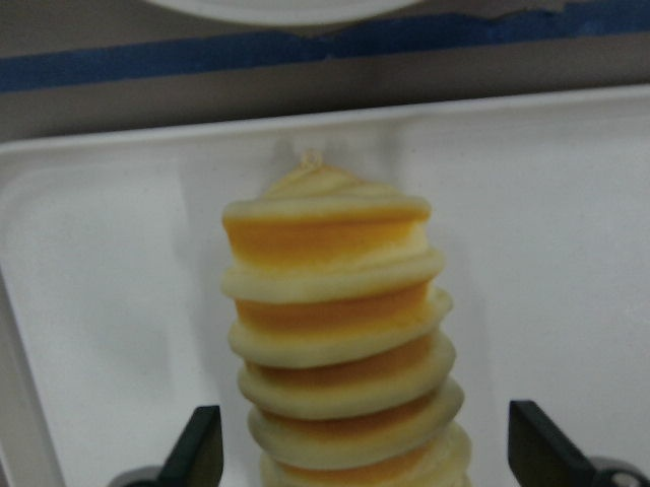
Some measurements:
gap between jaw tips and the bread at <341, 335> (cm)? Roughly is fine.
About 6 centimetres
